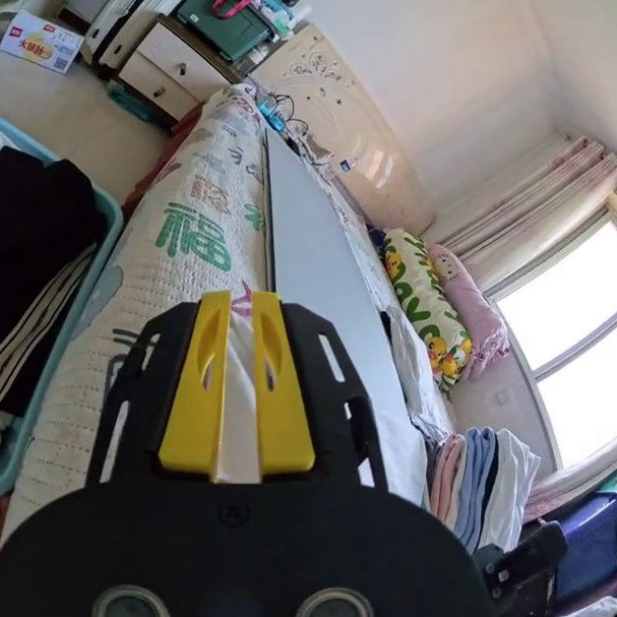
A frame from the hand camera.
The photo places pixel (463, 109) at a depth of 174.6 cm.
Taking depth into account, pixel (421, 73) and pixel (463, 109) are 46.3 cm apart.
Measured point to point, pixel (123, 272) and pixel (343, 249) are 70.2 cm apart.
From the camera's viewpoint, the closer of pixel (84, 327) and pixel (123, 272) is pixel (84, 327).
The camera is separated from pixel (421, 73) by 153.2 cm.
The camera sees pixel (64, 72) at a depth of 66.5 cm.
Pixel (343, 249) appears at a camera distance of 84.3 cm.
